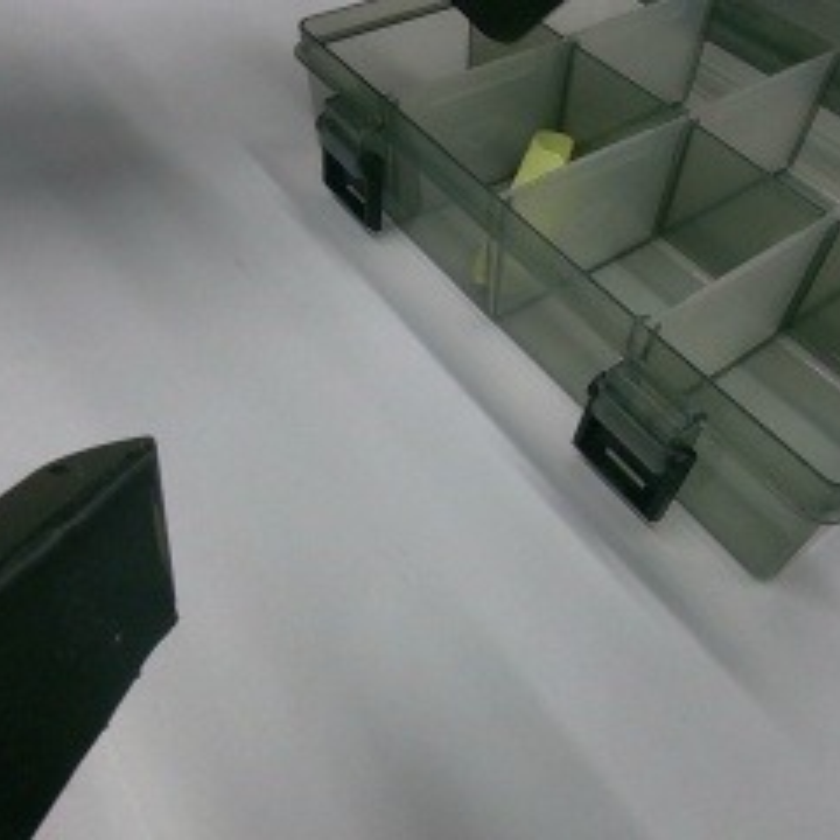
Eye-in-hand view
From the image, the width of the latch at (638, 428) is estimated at 2.6 cm.
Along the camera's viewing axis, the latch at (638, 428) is 15.7 cm out.
